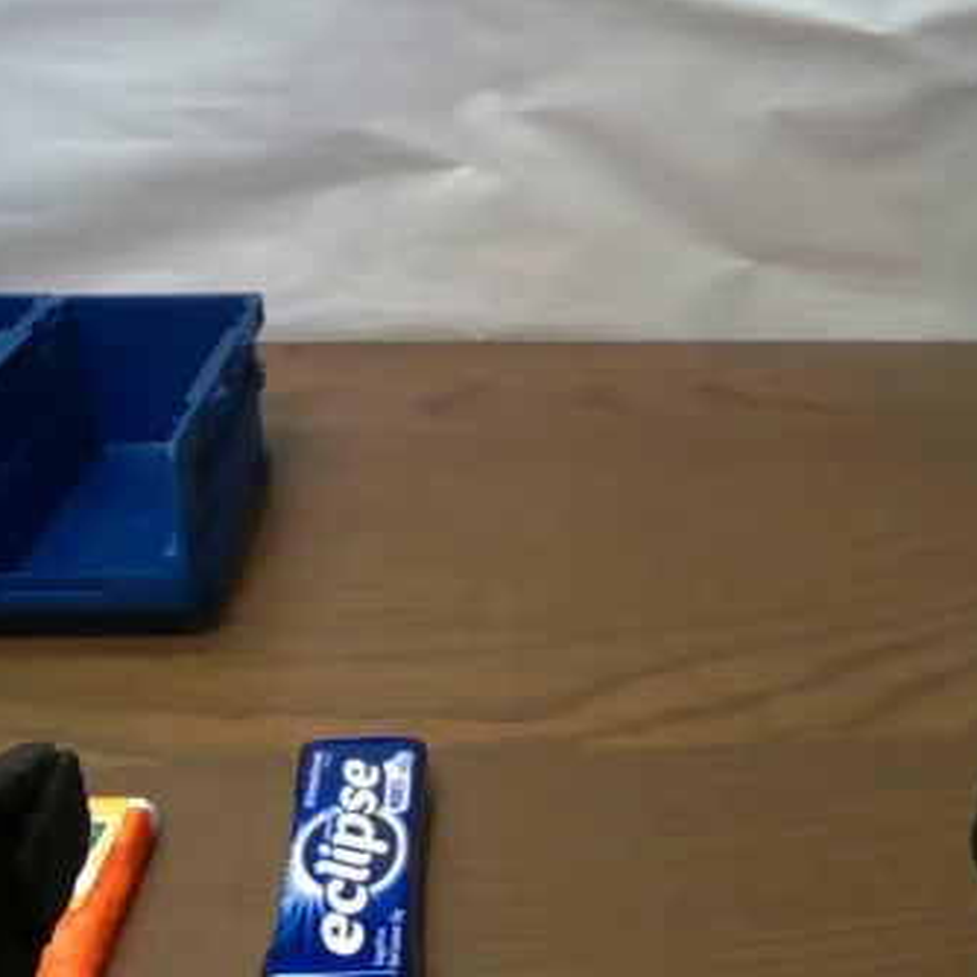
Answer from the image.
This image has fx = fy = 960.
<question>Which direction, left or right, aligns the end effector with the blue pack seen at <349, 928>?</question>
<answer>left</answer>
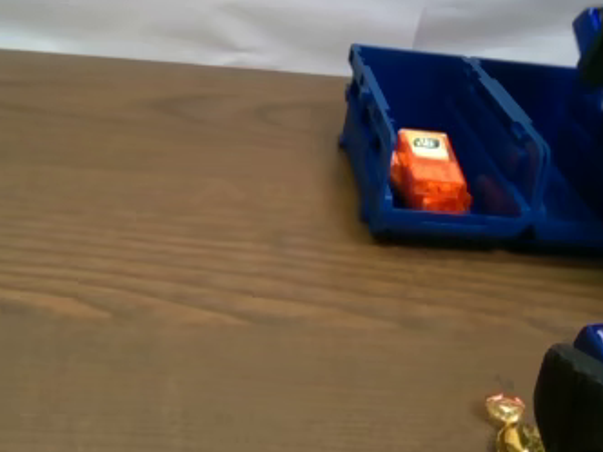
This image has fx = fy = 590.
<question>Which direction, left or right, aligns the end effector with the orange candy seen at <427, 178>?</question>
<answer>right</answer>
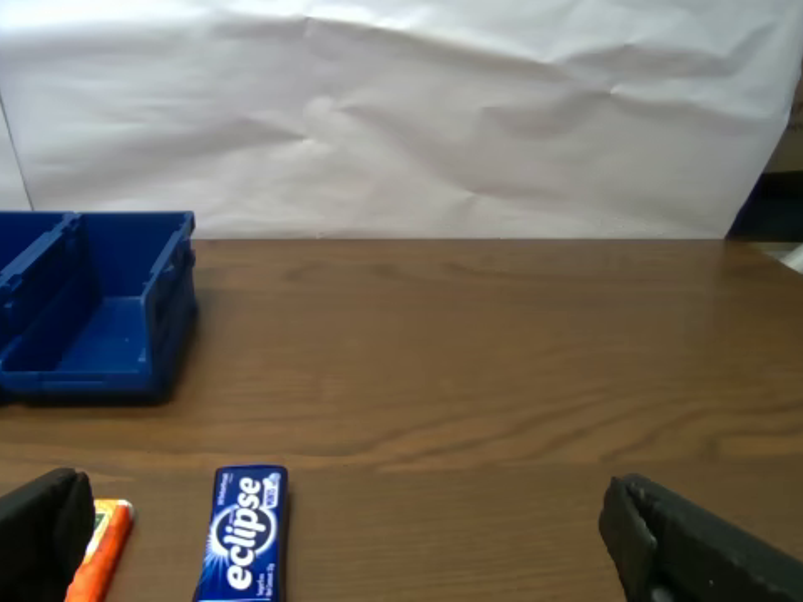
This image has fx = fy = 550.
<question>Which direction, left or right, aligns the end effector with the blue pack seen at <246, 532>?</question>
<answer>left</answer>
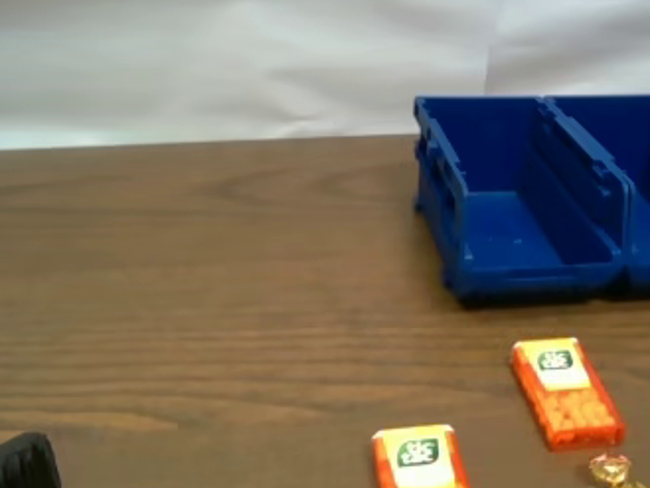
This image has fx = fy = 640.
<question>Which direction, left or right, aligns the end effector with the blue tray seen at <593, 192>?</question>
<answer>right</answer>
